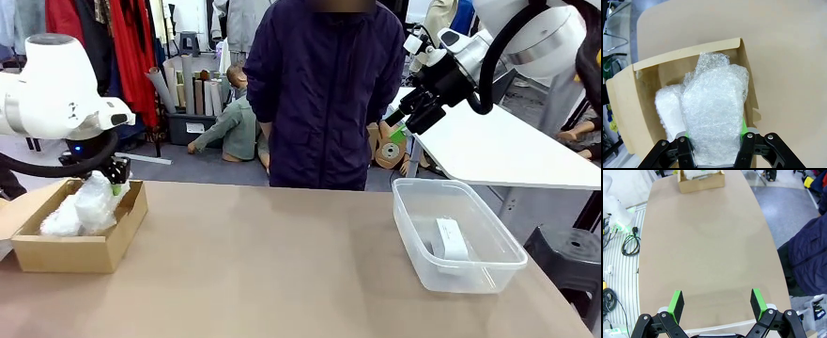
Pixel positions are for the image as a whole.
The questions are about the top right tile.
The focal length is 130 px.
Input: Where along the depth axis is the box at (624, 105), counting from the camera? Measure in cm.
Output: around 23.4 centimetres
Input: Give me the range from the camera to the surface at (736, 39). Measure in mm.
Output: around 158 millimetres
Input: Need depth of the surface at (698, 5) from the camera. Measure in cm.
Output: around 23.8 centimetres
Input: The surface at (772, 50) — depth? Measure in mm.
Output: around 241 millimetres
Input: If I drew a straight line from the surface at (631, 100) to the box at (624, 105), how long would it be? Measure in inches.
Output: around 2.3 inches
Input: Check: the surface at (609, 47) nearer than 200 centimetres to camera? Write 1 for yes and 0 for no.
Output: 1
